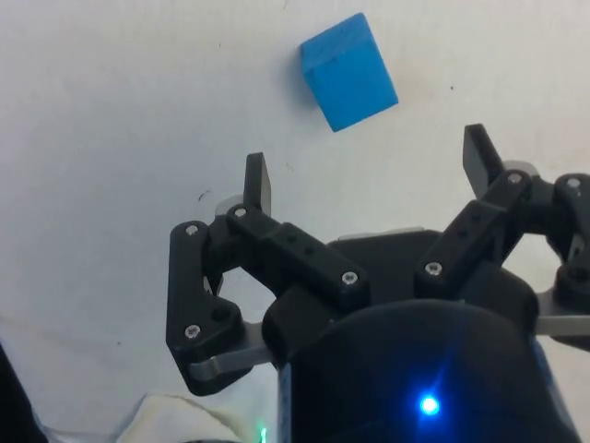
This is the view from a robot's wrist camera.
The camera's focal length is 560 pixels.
Out of the surface at <196, 191> and the blue cube at <348, 71>, which one is the farther away? Tell me briefly. Looks like the surface at <196, 191>.
how far apart the surface at <196, 191> and the blue cube at <348, 71>
Tell me briefly. Close to 7.1 in.
need distance the surface at <302, 105> to the surface at <409, 137>
Tell me briefly. ~3.5 in
The surface at <105, 222>: less than 40 in from camera? yes
What's the range from the camera to the surface at <409, 137>? Tell me briefly. Close to 17.7 in.
In this photo, does the surface at <302, 105> lie less than 20 in from the point the shot was taken from? yes
Give me the depth of the surface at <460, 140>. Tell me briefly. Depth: 17.8 in.
Let me know the depth of the surface at <216, 132>. Tell me briefly. That's 17.5 in.
